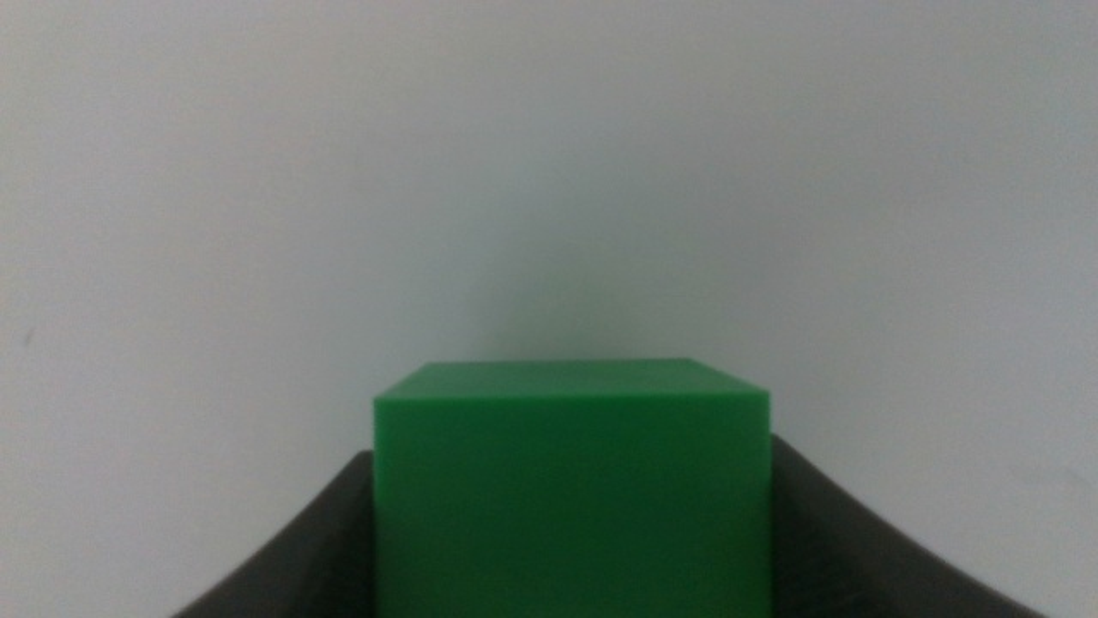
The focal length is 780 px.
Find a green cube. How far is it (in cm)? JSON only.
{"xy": [573, 472], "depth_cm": 10.3}
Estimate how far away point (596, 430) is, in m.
0.10
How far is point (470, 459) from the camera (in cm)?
10.3
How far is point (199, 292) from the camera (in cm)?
16.5
